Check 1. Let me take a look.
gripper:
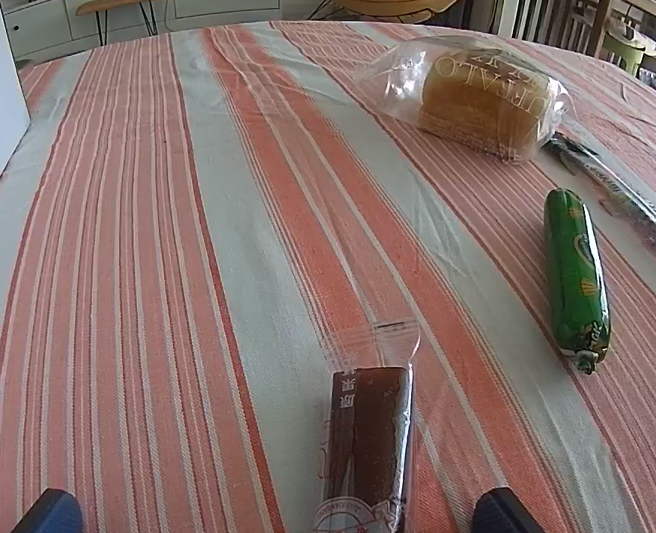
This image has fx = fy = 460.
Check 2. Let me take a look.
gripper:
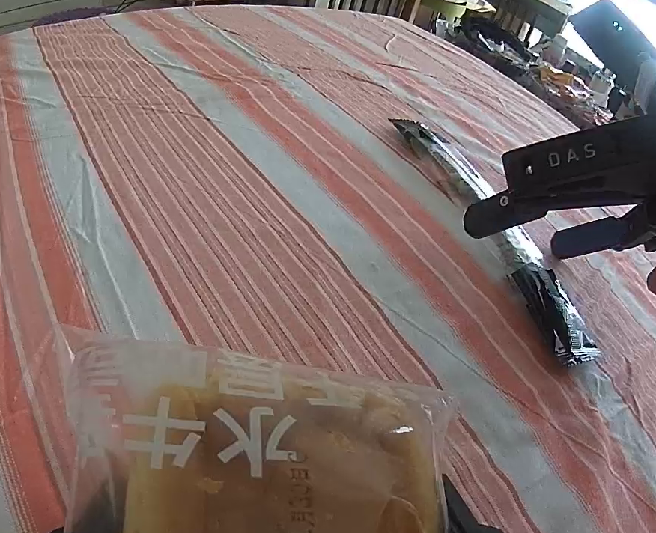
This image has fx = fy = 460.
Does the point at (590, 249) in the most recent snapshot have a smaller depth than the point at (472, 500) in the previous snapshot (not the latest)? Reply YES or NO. NO
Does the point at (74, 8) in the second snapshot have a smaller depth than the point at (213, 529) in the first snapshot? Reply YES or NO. NO
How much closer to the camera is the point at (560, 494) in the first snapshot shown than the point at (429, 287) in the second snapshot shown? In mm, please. 115 mm
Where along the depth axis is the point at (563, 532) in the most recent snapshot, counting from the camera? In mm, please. 147 mm
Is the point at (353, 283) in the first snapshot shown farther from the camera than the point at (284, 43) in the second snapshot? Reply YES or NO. NO
